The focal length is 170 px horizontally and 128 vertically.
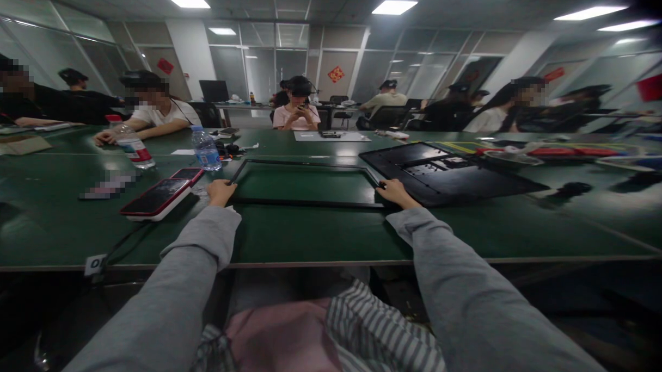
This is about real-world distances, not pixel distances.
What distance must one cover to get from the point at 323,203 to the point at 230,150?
592 millimetres

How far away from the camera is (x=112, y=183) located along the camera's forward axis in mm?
339

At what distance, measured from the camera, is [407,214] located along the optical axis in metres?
0.423

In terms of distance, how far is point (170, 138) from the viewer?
35.43 inches

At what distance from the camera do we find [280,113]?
1.479 meters

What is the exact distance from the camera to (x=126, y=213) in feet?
0.908

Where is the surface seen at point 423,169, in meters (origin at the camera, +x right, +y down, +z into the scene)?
(0.330, -0.081, 0.734)

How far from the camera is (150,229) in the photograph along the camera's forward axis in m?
0.276

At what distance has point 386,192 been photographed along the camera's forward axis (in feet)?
1.695

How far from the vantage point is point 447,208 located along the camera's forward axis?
0.531m

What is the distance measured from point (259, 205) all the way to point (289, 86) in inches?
58.38

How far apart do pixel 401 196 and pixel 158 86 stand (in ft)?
5.520

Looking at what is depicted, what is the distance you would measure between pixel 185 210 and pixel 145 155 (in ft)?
1.435

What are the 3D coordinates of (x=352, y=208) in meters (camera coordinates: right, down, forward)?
(0.052, 0.076, 0.467)

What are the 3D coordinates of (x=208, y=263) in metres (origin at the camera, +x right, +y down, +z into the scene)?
(-0.187, 0.160, 0.225)

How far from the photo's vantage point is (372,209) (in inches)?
18.64

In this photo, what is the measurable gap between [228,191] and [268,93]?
26.608 ft

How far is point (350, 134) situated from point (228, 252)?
1.197m

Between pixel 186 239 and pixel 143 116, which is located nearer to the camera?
pixel 186 239
